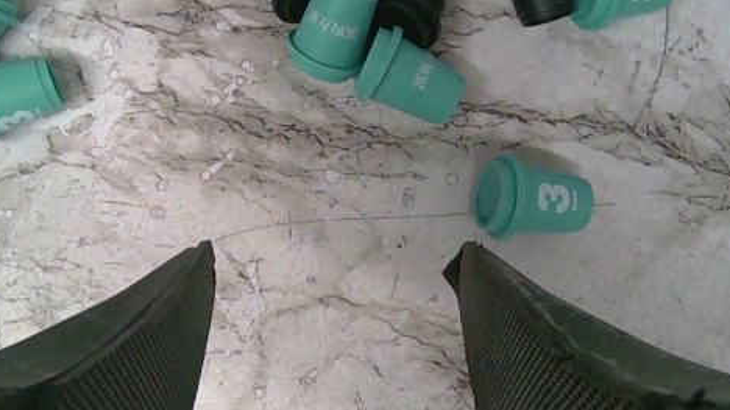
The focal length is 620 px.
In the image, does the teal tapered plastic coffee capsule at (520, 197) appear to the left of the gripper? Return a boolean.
False
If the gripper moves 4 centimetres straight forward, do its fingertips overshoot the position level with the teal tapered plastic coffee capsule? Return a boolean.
False
